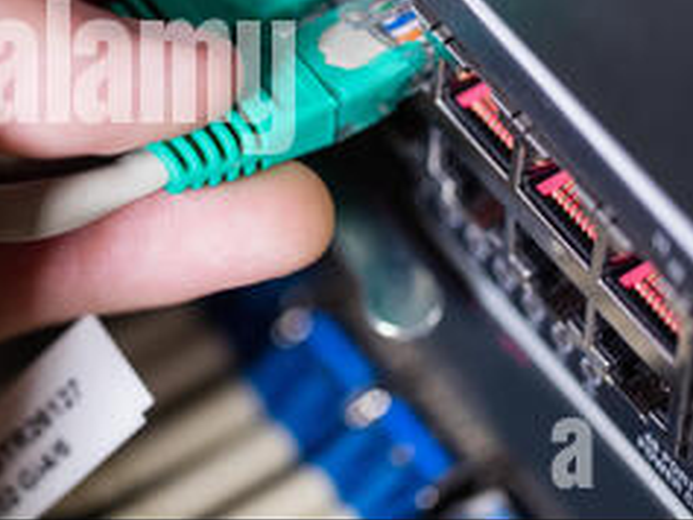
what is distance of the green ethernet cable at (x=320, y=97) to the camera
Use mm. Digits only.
294
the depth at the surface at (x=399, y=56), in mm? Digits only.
297
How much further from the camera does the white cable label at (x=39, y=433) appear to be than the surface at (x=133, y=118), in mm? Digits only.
53
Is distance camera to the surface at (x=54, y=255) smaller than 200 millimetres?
No.
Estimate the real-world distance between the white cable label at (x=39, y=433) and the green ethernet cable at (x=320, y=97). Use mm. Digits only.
60
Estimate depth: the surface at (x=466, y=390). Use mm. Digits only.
328
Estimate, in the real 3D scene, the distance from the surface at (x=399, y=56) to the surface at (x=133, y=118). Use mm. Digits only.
42
